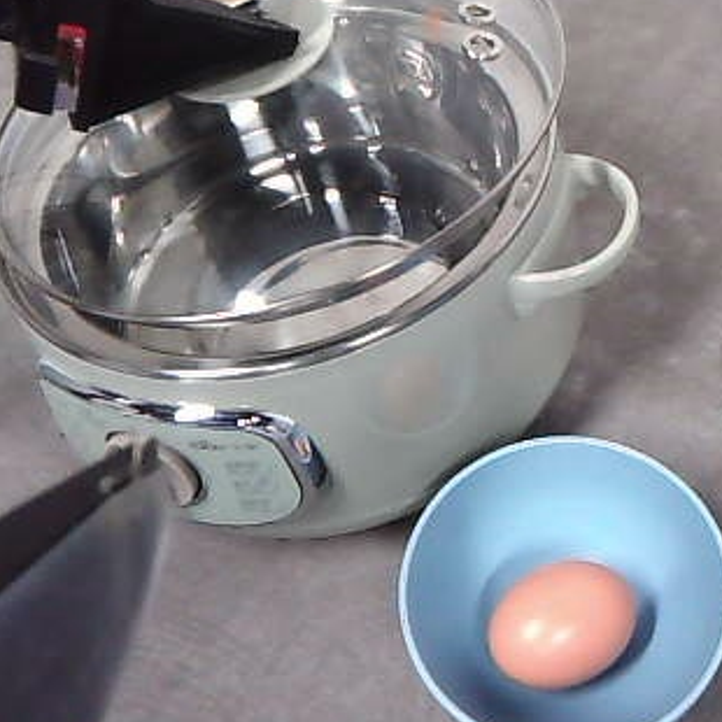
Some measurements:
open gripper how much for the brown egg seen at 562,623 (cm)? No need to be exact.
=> approximately 6 cm
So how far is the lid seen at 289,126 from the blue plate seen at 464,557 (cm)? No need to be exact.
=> approximately 23 cm
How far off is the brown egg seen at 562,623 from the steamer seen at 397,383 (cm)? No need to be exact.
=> approximately 11 cm
